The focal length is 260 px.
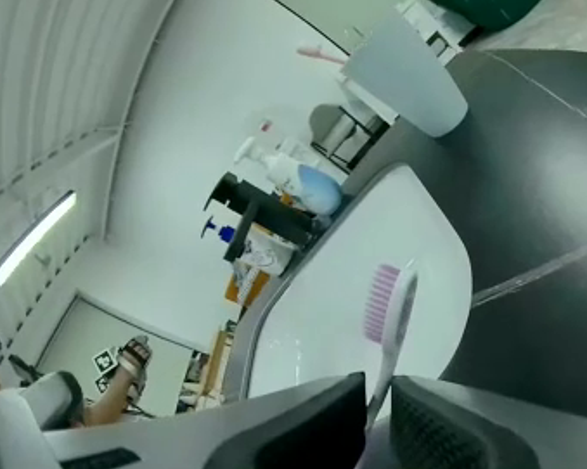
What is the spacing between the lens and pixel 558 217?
8.9 cm

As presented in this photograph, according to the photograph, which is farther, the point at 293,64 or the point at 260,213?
the point at 293,64

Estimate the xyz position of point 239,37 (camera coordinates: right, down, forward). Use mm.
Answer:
(-692, -2085, 2563)

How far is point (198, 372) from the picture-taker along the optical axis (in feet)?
12.107

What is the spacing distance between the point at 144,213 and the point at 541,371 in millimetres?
4586

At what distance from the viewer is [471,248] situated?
5.43 inches

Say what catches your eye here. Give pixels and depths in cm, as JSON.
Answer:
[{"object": "cup", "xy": [407, 78], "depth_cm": 20.0}]

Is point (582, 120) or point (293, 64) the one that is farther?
point (293, 64)

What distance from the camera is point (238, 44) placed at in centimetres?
260.6

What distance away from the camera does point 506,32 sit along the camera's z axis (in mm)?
1501

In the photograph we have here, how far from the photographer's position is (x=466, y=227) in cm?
15.1

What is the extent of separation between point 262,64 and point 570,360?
10.779 feet

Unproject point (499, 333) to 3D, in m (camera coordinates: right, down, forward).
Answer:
(0.097, 0.049, 0.095)

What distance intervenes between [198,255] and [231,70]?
8.931 ft

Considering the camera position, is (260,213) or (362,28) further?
(362,28)

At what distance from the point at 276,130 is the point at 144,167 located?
199.7cm

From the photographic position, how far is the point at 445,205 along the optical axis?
0.601ft

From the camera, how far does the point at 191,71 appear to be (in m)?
2.830
